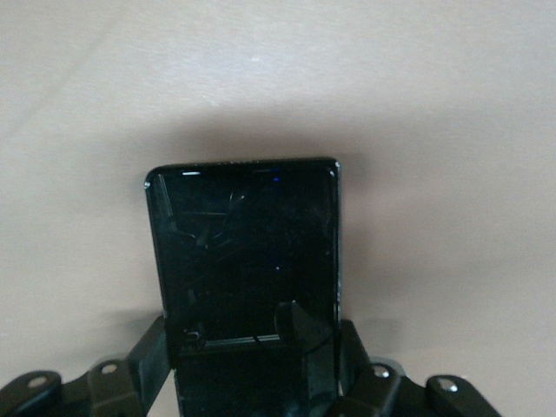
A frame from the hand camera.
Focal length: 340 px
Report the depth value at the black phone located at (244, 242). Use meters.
about 0.122 meters
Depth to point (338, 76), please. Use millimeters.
about 118 millimeters
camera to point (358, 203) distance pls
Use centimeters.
about 13.1 centimeters
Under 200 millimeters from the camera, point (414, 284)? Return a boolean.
true
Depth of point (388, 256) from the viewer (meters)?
about 0.137 meters
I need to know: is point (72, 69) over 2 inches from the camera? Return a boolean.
true
